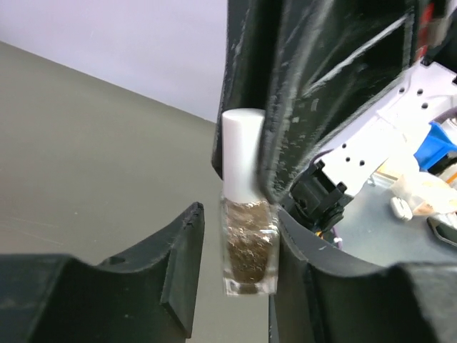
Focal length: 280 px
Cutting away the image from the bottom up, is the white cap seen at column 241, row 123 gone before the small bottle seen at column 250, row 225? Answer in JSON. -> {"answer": "no"}
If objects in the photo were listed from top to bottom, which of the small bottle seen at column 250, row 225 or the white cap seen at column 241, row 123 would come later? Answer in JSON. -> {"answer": "the small bottle"}
